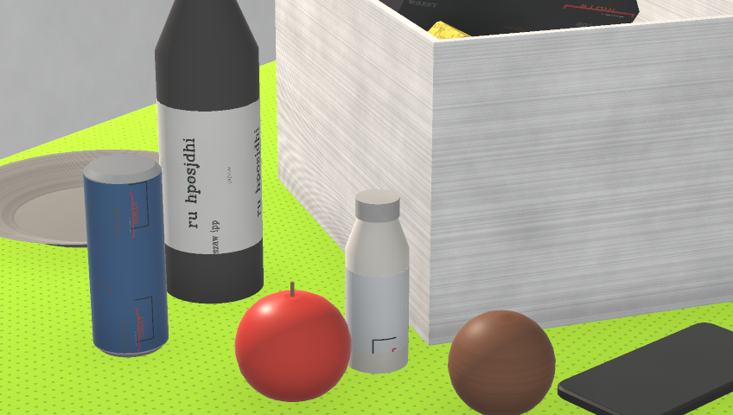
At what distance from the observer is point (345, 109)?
129.7 cm

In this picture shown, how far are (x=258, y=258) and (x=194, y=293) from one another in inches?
2.16

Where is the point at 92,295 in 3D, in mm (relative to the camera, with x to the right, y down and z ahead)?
(-190, 61, 1150)

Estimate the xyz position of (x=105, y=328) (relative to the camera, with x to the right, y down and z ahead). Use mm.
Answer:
(-180, 83, 1147)

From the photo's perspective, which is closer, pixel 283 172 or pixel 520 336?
pixel 520 336

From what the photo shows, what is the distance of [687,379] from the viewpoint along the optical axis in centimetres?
110.6

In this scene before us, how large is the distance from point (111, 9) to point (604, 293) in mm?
737

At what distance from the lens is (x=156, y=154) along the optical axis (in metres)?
1.511

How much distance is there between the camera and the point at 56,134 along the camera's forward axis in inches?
67.02

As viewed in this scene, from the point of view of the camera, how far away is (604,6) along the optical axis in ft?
4.269

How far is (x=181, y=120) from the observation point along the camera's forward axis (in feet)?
3.930

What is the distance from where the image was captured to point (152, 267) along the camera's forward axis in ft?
3.730

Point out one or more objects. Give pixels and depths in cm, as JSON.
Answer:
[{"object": "ball", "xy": [501, 363], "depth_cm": 103.2}]

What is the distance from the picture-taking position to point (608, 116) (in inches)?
45.69

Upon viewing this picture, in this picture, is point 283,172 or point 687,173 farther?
point 283,172

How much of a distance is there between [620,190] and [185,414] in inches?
13.75

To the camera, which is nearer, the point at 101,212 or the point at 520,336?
the point at 520,336

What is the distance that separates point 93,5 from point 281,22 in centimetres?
34.2
